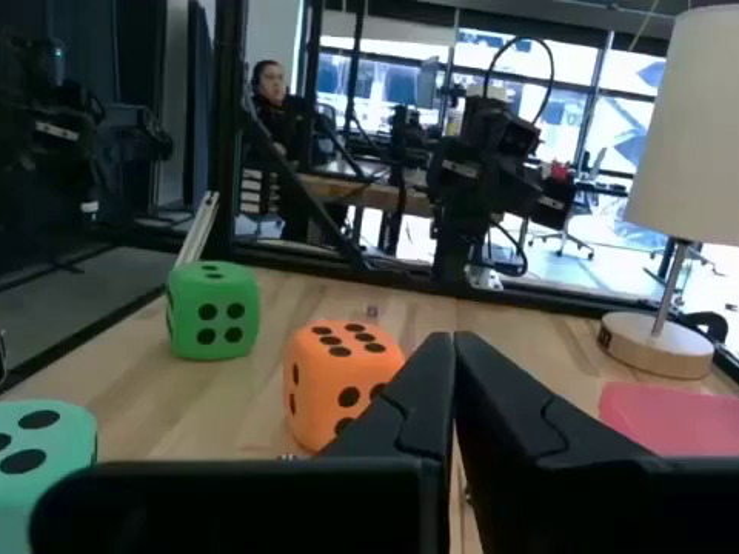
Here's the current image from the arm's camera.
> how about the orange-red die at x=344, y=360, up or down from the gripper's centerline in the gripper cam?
down
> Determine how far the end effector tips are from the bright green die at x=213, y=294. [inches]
16.4
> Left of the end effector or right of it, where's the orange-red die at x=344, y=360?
left
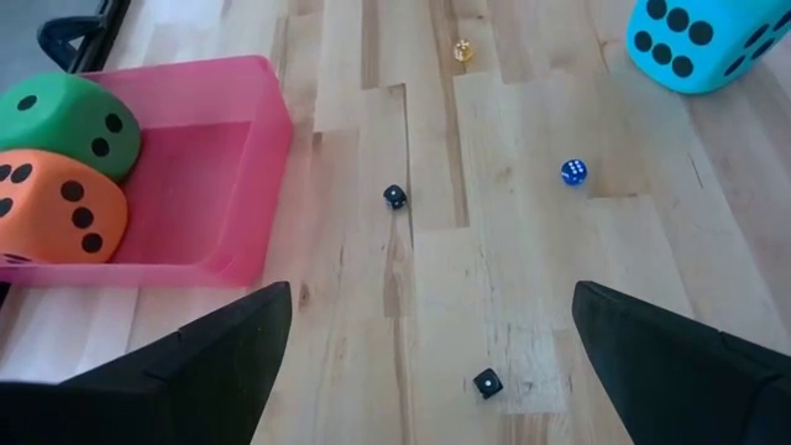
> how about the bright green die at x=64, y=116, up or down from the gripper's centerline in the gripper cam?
up
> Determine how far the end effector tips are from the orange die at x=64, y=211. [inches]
12.7
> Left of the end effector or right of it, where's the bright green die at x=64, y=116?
left
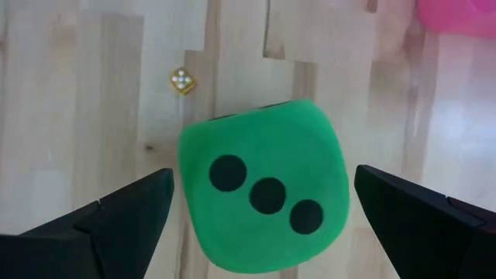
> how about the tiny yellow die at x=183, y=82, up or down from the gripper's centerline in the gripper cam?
up
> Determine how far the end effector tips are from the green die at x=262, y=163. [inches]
0.4
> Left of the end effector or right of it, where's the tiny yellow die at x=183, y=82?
left
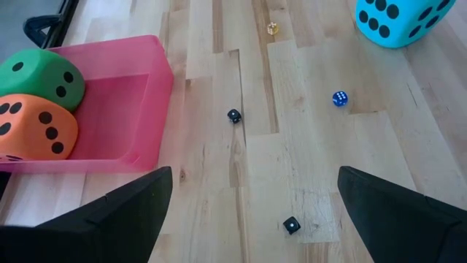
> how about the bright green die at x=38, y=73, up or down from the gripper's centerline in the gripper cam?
up
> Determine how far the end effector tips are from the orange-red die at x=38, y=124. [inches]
12.7
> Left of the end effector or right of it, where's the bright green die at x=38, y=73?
left
